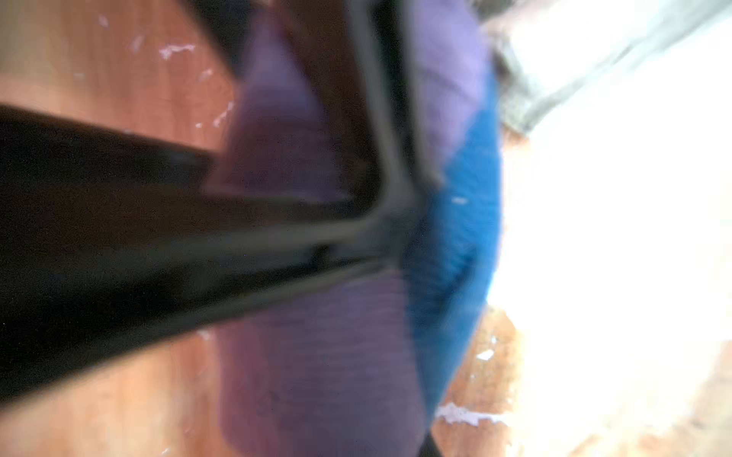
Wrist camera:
- pixel (585, 293) camera distance: 3 inches.
- d(pixel (215, 82), pixel (585, 293)): 6 inches.
- range to pixel (554, 349): 3 inches.
- pixel (211, 366) depth: 6 inches.
- pixel (620, 358) depth from viewpoint: 3 inches.
- Euclidean pixel (468, 355)–pixel (211, 366): 6 inches.
